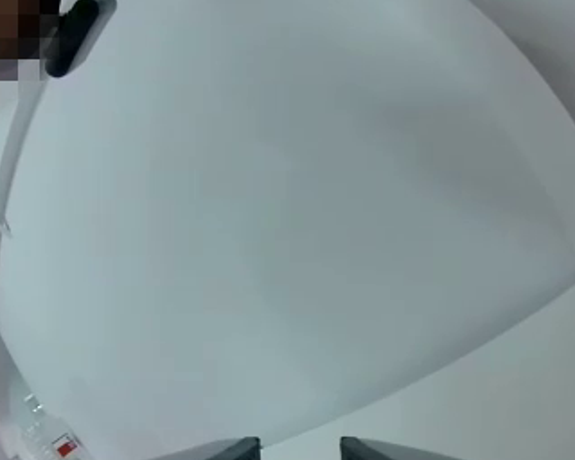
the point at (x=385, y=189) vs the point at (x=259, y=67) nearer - The point at (x=385, y=189).
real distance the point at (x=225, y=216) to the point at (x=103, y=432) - 47.0 in.
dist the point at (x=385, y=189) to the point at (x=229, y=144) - 12.1 in.
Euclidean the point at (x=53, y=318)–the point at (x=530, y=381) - 58.3 in.
